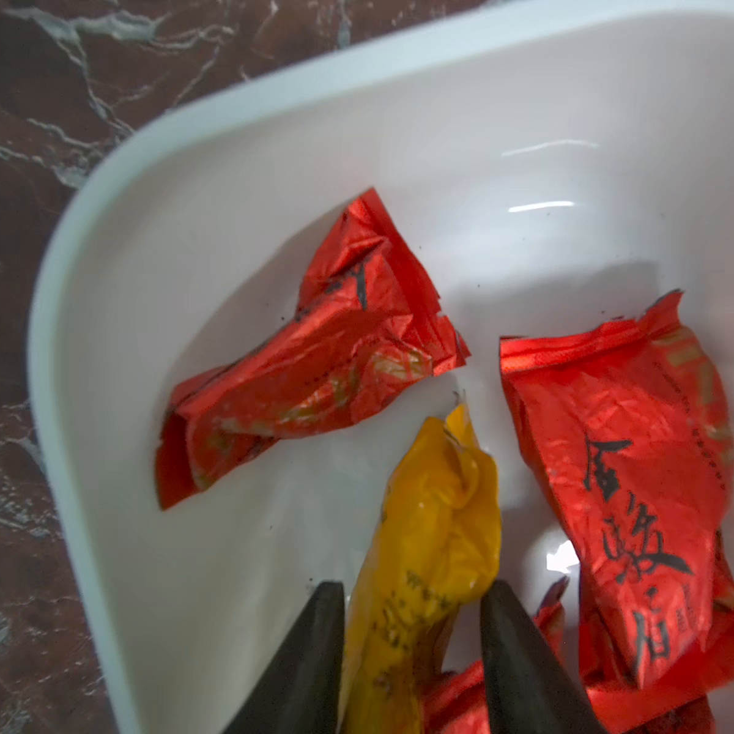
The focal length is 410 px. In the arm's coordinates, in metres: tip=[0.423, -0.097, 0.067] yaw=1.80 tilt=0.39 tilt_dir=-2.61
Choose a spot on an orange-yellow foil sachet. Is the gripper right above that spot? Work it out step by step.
Orange-yellow foil sachet: at (430, 567)
Where the gripper would land: (410, 598)
Gap right in the image ≈ 0.006 m
Gap up in the image ≈ 0.012 m
Image right, in the arm's axes = (cos(yaw), sin(yaw)) = (cos(1.80), sin(1.80)) = (-0.227, 0.974)
Image up, in the arm's axes = (-sin(yaw), cos(yaw)) = (-0.974, -0.227)
Move = gap right × image right + gap up × image up = 0.006 × (-0.227, 0.974) + 0.012 × (-0.974, -0.227) = (-0.013, 0.003) m
New position = tip + move = (0.423, -0.097) + (-0.013, 0.003) = (0.410, -0.094) m
Distance to move = √((-0.013)² + 0.003²) = 0.013 m
Lined up (within 0.02 m)? 0.013 < 0.02, so yes
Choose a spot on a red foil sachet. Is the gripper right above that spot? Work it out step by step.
Red foil sachet: at (369, 337)
Where the gripper would land: (410, 598)
Gap right in the image ≈ -0.014 m
Gap up in the image ≈ 0.056 m
Image right, in the arm's axes = (cos(yaw), sin(yaw)) = (cos(1.80), sin(1.80)) = (-0.227, 0.974)
Image up, in the arm's axes = (-sin(yaw), cos(yaw)) = (-0.974, -0.227)
Move = gap right × image right + gap up × image up = -0.014 × (-0.227, 0.974) + 0.056 × (-0.974, -0.227) = (-0.051, -0.026) m
New position = tip + move = (0.423, -0.097) + (-0.051, -0.026) = (0.372, -0.123) m
Distance to move = √((-0.051)² + (-0.026)²) = 0.057 m
Lined up (within 0.02 m)? 0.057 ≥ 0.02, so no
